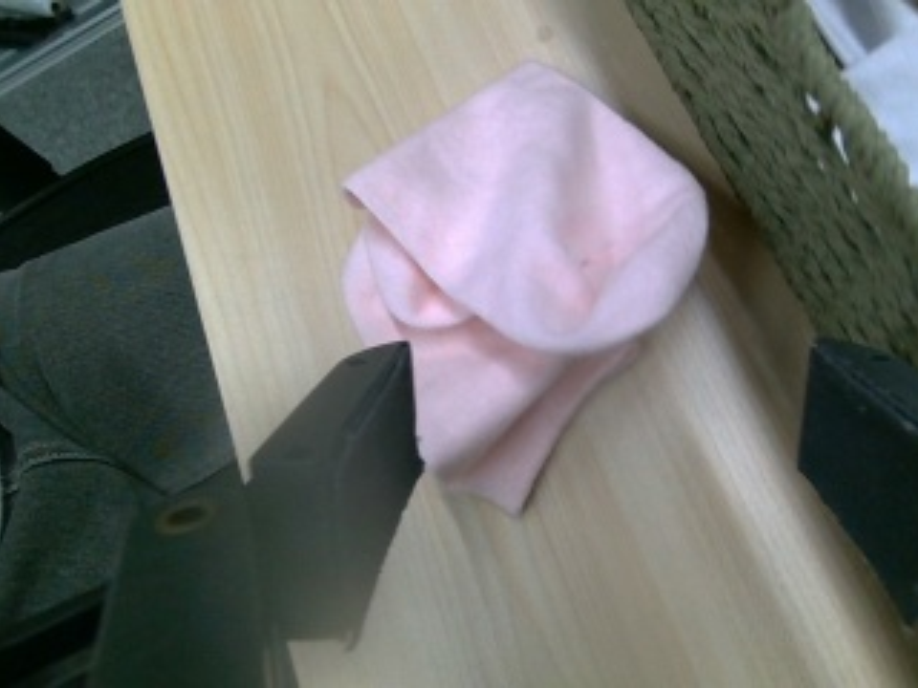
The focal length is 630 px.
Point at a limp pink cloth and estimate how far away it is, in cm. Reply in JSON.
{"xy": [529, 250], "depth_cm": 16.1}
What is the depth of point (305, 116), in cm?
22.8
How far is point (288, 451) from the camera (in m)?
0.072
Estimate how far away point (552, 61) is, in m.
0.213
